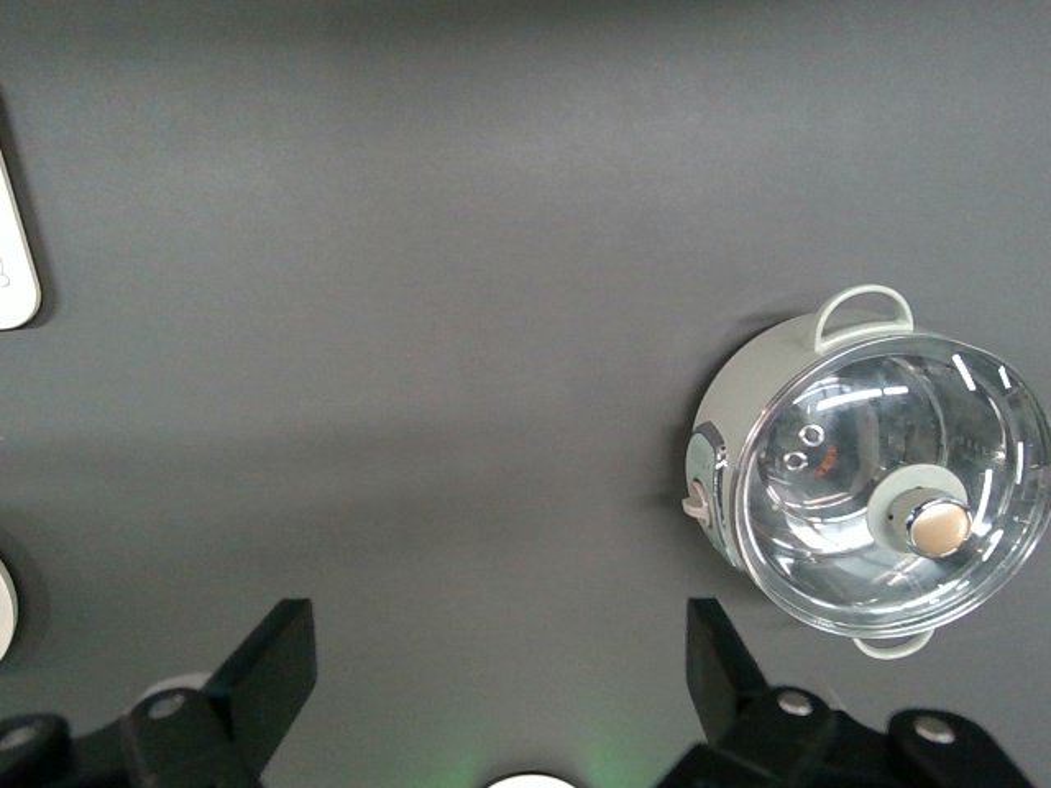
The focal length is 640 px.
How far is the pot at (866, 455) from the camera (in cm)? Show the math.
Real span ≈ 27.6 cm
Edges: (721, 371), (1017, 567)
Span in the image = √((1017 − 721)² + (567 − 371)²) = 355 px
Depth = focal length × real span / span in the image = 640 × 27.6 / 355 = 49.8 cm
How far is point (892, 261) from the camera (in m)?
0.561
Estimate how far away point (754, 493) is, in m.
0.517
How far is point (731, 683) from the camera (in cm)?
11.3
